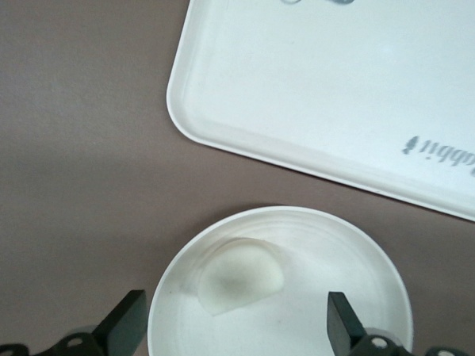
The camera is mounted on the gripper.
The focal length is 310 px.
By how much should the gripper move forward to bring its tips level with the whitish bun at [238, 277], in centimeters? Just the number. 6.4
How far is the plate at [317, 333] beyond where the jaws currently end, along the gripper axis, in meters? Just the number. 0.078
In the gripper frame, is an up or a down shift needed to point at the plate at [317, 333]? down
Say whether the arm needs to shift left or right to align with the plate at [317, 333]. right
